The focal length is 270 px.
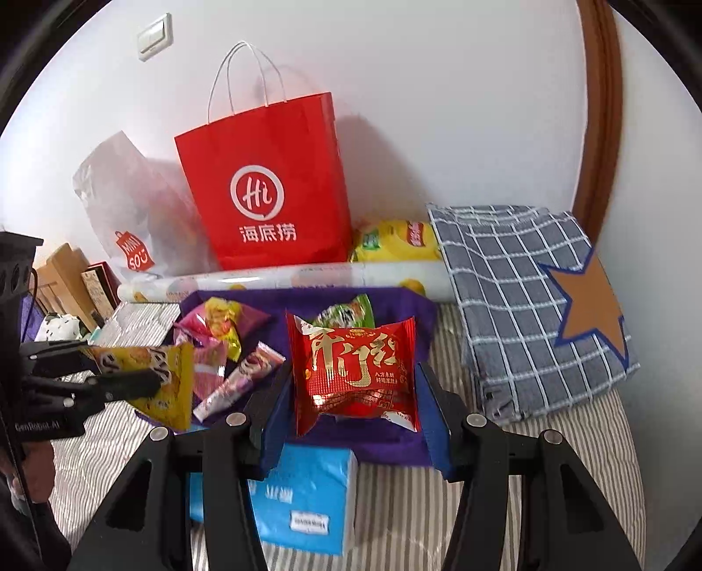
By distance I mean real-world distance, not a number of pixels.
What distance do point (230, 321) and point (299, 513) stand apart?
23.1 cm

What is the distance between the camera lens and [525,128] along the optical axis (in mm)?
320

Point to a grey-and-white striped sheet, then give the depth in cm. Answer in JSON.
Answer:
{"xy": [439, 505], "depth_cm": 17.5}

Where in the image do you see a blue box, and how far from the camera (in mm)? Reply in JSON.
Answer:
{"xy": [307, 496], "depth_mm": 147}

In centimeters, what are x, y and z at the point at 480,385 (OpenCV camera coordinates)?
(11.7, 8.3, 22.6)

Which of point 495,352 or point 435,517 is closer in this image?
point 435,517

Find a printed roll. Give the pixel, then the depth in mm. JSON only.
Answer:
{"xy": [285, 277], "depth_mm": 361}

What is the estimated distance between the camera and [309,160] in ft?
0.96

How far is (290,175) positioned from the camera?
1.016 ft

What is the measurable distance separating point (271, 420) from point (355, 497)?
6.47 inches

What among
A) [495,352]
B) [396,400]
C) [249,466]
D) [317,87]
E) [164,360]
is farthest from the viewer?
[317,87]

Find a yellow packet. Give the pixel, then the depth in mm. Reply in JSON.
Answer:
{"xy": [395, 242], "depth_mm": 410}

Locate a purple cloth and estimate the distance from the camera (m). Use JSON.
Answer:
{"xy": [408, 308], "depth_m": 0.319}

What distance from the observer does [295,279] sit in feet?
1.18

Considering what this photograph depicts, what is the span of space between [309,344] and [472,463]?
7.7cm

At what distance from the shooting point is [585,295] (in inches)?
10.57

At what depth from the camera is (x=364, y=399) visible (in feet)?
0.33

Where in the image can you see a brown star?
[591,301]

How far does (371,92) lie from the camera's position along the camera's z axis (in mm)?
323

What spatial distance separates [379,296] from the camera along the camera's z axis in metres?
0.34

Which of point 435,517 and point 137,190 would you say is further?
point 137,190

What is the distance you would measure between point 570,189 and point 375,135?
0.39m

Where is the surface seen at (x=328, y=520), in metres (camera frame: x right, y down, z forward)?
(-0.018, 0.148, 0.134)
